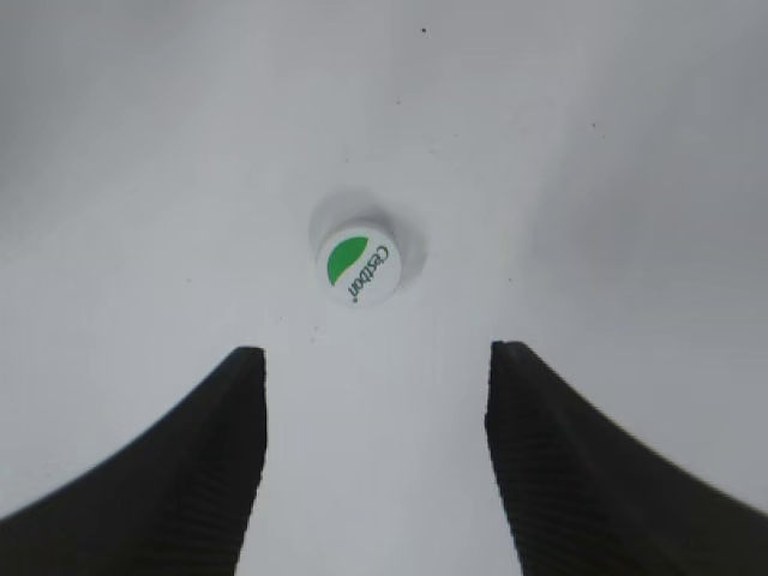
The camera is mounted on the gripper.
The remaining forward travel before the fingers are even with the cap is 8.3 cm.
The left-right offset of the cap with respect to the end effector is 0.6 cm left.
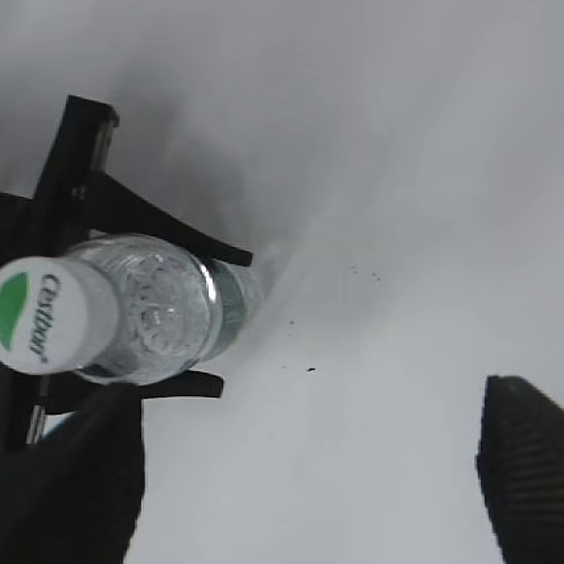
The remaining forward travel before the fingers are even with the cap is 5.3 cm.
The left-right offset of the cap with respect to the end effector is 6.8 cm left.
